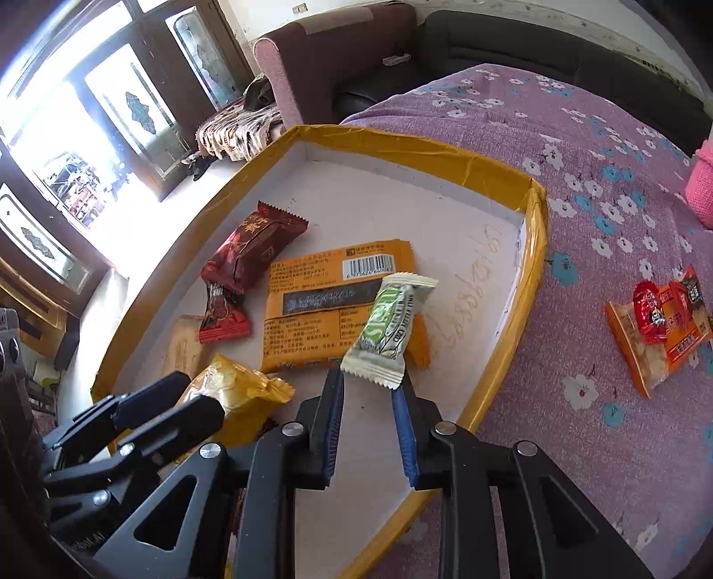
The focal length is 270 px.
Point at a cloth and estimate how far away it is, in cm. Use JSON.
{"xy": [579, 187], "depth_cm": 17.8}
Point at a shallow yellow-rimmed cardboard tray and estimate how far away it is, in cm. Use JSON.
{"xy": [532, 249], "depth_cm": 12.5}
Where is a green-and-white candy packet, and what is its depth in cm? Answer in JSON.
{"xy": [390, 329], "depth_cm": 12.4}
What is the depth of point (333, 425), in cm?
8.7
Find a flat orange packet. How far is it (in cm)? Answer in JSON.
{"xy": [311, 307], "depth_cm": 15.2}
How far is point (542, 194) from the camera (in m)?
0.135
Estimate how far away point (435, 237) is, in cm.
18.1
